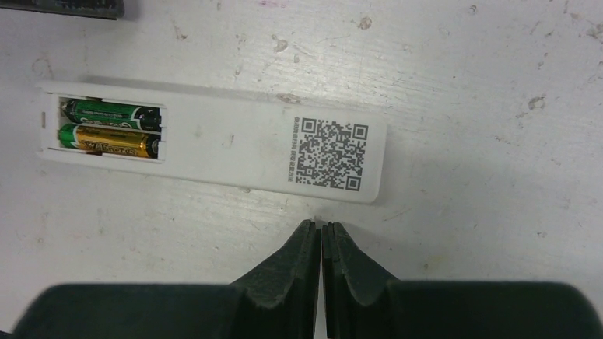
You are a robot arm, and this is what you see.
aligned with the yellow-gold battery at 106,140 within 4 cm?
no
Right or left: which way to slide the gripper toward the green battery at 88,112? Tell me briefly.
It's left for the green battery at 88,112.
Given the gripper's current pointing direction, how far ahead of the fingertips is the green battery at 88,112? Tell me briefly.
Around 3 cm forward.
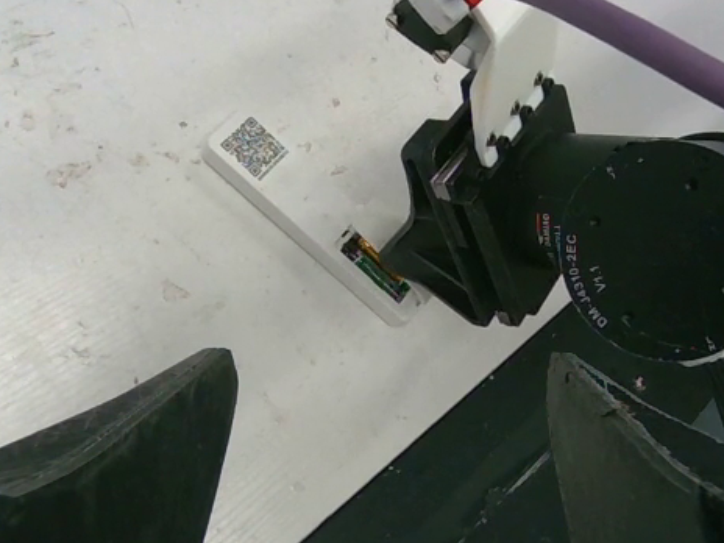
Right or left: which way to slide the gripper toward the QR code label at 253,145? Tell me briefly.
It's left for the QR code label at 253,145.
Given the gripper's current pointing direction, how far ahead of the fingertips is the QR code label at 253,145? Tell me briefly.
Around 21 cm forward.
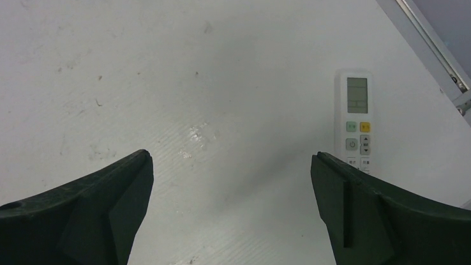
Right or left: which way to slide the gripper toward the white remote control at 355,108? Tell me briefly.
It's right for the white remote control at 355,108.
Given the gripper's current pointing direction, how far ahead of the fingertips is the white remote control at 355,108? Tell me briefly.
Around 11 cm forward.
